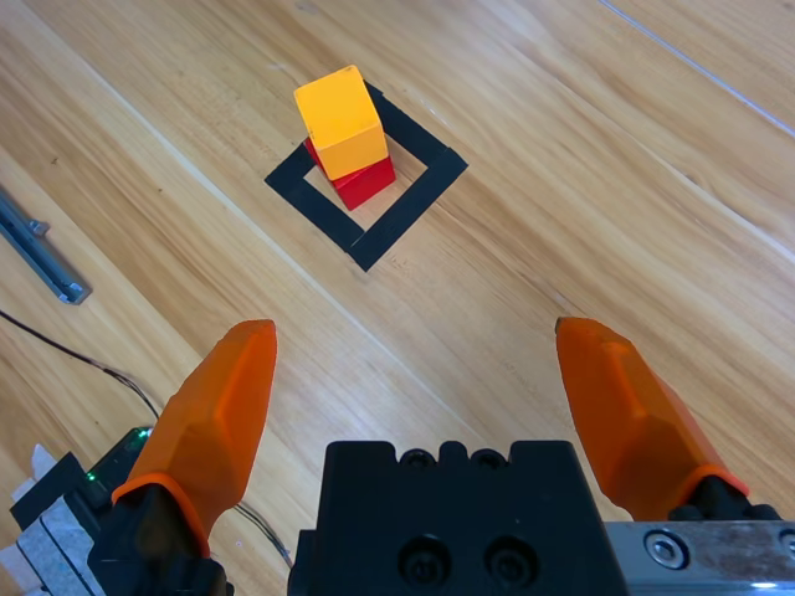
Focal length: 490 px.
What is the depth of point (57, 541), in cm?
30.3
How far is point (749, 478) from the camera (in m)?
0.289
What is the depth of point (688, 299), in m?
0.308
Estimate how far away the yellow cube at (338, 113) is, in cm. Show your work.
Real size ≈ 5.4 cm
Opposite edges: (323, 77), (362, 168)
Apparent size = √((362 − 323)² + (168 − 77)²) = 99 px
Depth = focal length × real size ÷ apparent size = 490 × 5.4 ÷ 99 = 26.7 cm
